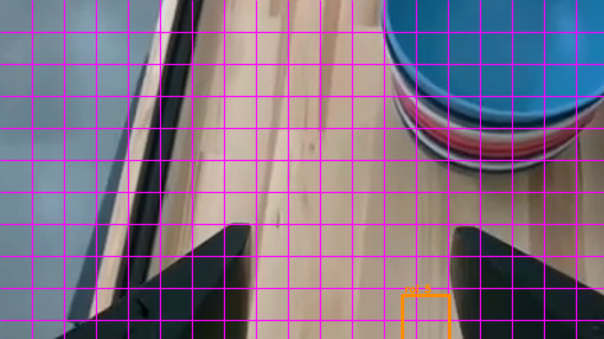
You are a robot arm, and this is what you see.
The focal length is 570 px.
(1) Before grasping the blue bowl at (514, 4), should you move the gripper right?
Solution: Yes
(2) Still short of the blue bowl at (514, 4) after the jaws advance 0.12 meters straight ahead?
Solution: Yes
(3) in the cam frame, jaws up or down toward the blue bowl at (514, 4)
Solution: up
